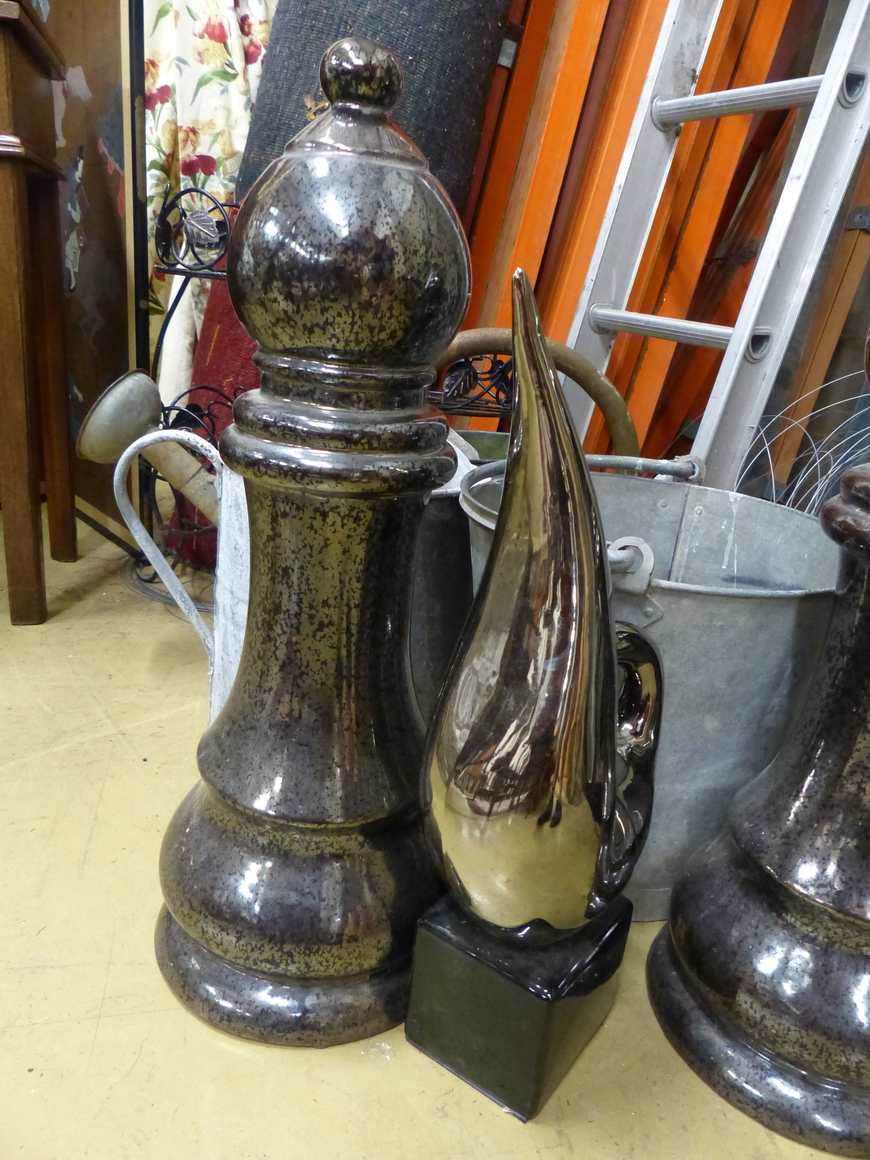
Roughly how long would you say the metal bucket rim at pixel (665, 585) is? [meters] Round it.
Around 0.30 m.
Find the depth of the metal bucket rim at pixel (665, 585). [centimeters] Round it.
Around 84 cm.
